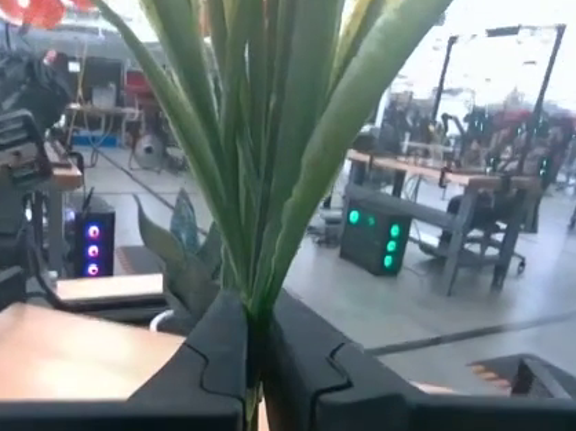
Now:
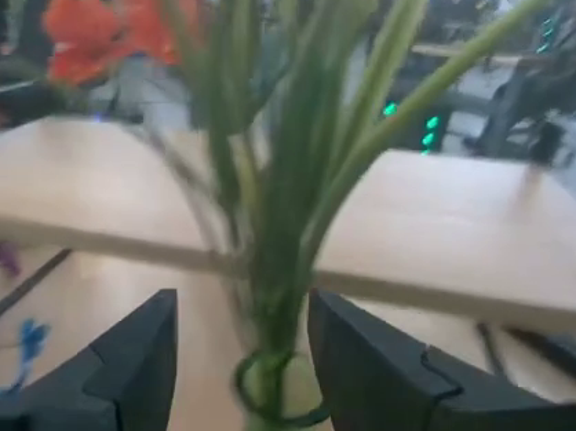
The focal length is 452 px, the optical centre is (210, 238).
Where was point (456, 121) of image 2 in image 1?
[416, 229]
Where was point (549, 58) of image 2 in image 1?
[495, 179]
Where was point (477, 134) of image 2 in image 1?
[435, 243]
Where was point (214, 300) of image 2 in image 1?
out of view
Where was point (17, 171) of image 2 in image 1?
out of view
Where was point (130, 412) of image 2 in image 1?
on the gripper
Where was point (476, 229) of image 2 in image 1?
out of view
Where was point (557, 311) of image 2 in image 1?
out of view
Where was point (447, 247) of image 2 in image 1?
out of view
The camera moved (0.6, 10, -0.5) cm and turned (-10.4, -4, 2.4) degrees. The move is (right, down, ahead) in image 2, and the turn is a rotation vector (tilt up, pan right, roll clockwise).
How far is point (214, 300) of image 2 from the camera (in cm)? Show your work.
Same point in image 1: out of view, so can't triangulate
Estimated depth ≈ 41.9 cm
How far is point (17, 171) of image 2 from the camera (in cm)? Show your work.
Same point in image 1: out of view, so can't triangulate
Estimated depth ≈ 27.9 cm
